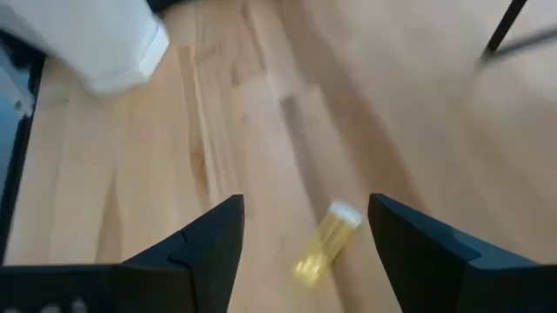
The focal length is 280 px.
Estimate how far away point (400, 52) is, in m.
0.290
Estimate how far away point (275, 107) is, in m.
0.294
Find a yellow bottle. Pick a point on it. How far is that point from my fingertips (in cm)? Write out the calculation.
Where the fingertips would meet: pixel (311, 204), depth ≈ 10.9 cm
Yellow bottle: pixel (326, 243), depth ≈ 22.4 cm
Forward = object depth - fingertip depth = 22.4 - 10.9 = 11.5 cm
Right of the fingertips ≈ 2.3 cm
Down from the fingertips ≈ 5.1 cm
Total distance = √(forward² + right² + down²) = √(11.5² + 2.3² + 5.1²) = 12.8 cm
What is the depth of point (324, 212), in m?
0.239
